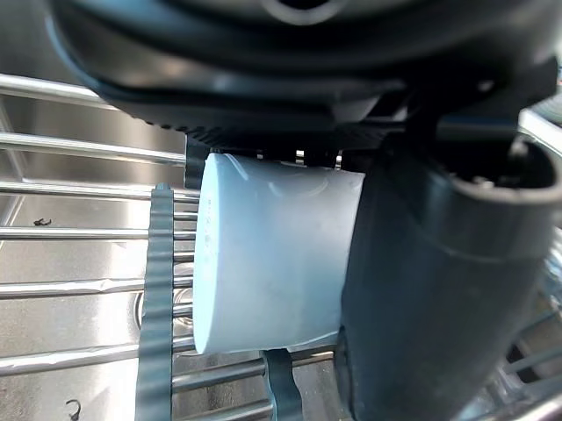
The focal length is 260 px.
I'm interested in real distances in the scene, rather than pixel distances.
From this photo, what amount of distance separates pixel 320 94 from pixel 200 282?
2.76 inches

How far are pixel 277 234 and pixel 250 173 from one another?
0.066ft

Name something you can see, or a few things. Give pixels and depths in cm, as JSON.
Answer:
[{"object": "cup", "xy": [273, 254], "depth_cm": 7.2}]

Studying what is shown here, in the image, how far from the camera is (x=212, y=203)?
75 millimetres

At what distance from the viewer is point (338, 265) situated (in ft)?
0.245

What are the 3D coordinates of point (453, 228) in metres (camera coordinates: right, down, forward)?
(0.025, 0.001, 0.042)

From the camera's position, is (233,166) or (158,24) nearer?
(158,24)

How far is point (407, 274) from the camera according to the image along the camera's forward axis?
1.93 inches

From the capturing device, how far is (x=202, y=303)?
0.271 feet

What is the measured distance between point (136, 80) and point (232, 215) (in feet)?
0.116

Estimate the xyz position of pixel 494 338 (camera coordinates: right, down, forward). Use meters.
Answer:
(0.038, 0.021, 0.049)

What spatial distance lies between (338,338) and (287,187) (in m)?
0.047

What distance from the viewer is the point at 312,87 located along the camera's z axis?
46 mm

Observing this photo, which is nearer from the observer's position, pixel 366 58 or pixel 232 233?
pixel 366 58

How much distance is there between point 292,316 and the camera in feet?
0.245

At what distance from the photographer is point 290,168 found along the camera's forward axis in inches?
3.20

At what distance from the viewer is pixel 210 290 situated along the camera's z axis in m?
0.074
